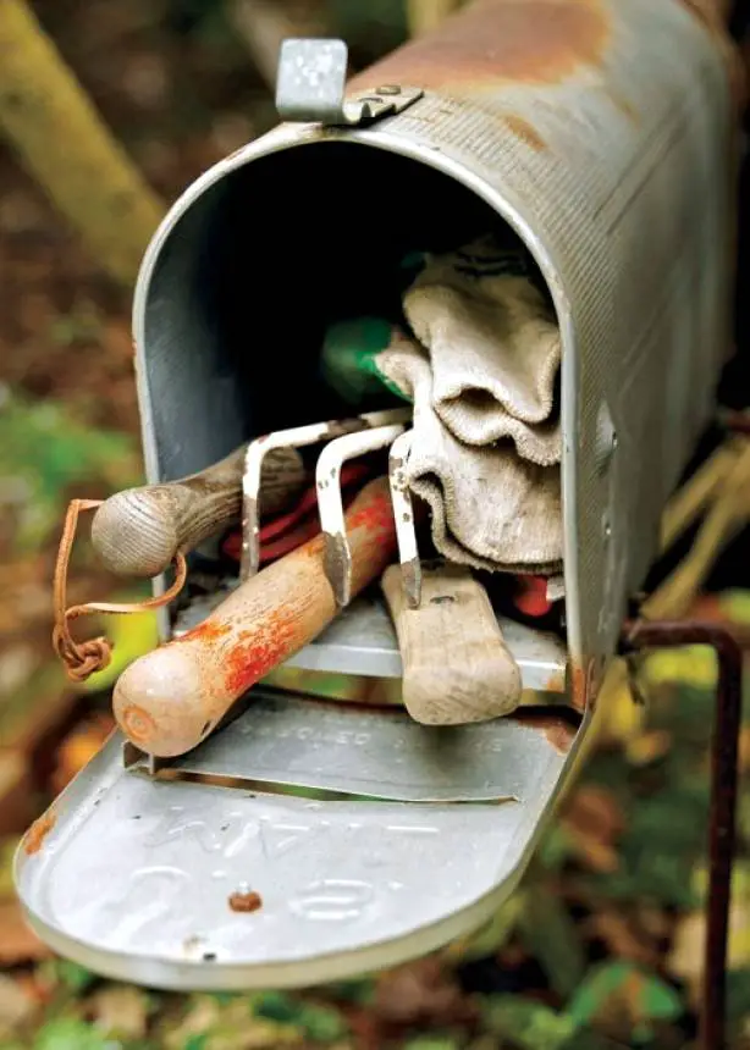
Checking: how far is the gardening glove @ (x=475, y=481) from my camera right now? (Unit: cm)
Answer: Roughly 81.5 centimeters.
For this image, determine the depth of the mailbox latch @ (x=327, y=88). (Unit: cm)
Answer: Roughly 75.8 centimeters.
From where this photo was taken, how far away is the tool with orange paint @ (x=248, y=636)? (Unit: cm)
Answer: Roughly 77.8 centimeters.
